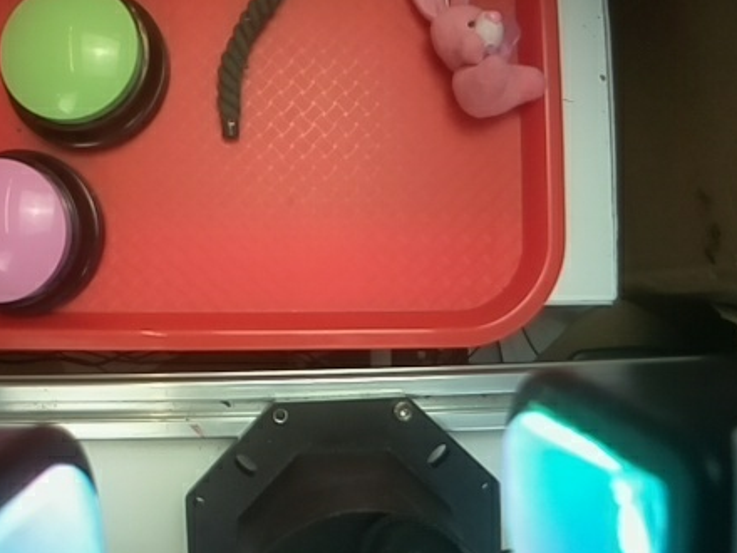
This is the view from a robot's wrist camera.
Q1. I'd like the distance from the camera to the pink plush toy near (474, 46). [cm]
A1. Measured from the camera, the pink plush toy near (474, 46) is 28.0 centimeters away.

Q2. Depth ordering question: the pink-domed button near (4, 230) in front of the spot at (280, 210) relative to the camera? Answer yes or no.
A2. yes

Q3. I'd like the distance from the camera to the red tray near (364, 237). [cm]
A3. The red tray near (364, 237) is at a depth of 30.1 centimeters.

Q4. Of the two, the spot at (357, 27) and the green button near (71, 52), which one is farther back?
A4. Of the spot at (357, 27) and the green button near (71, 52), the camera is farther from the spot at (357, 27).

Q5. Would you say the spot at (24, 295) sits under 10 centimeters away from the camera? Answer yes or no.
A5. no

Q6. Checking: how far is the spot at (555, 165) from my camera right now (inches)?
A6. Measured from the camera, the spot at (555, 165) is 12.1 inches away.

